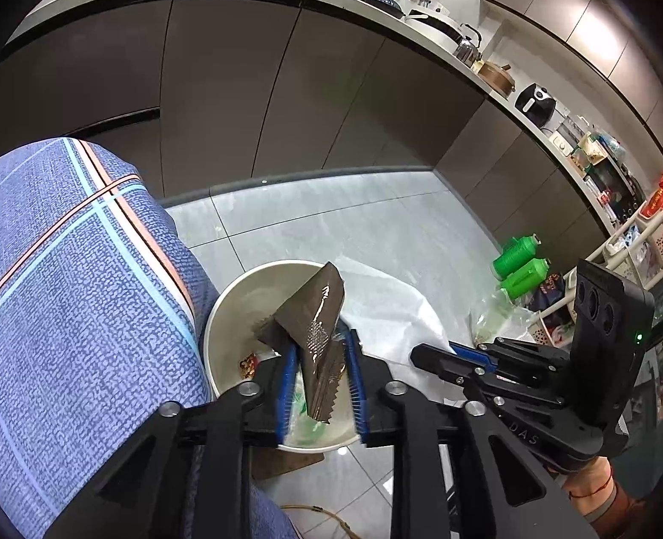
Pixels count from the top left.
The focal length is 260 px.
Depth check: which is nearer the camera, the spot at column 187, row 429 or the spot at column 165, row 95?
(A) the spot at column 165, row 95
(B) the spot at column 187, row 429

(B) the spot at column 187, row 429

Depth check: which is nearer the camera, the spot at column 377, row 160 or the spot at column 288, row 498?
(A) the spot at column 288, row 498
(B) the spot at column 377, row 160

(A) the spot at column 288, row 498

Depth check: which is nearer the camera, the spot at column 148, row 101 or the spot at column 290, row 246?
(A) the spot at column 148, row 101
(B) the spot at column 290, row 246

(A) the spot at column 148, row 101

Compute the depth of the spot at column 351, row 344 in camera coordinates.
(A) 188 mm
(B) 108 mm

(B) 108 mm

